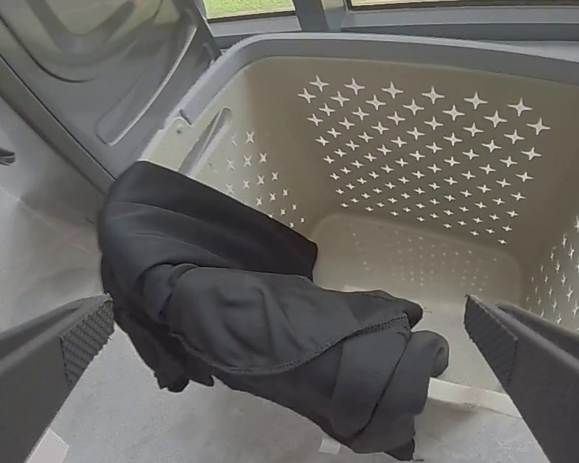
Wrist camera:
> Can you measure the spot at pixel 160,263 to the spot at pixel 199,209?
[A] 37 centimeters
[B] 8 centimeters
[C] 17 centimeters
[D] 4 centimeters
[B] 8 centimeters
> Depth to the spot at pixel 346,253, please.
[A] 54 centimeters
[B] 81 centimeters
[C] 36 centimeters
[A] 54 centimeters
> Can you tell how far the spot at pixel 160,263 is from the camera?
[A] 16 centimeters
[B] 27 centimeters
[B] 27 centimeters
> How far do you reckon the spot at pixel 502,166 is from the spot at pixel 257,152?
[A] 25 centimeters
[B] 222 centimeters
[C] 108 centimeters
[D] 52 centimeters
[A] 25 centimeters
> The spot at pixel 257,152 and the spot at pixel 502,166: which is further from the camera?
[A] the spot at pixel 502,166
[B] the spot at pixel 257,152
[B] the spot at pixel 257,152
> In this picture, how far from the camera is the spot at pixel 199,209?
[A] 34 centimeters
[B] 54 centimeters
[A] 34 centimeters
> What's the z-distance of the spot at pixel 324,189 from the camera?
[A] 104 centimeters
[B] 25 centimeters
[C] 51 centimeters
[C] 51 centimeters
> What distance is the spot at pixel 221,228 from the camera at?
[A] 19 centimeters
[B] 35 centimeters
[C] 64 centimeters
[B] 35 centimeters
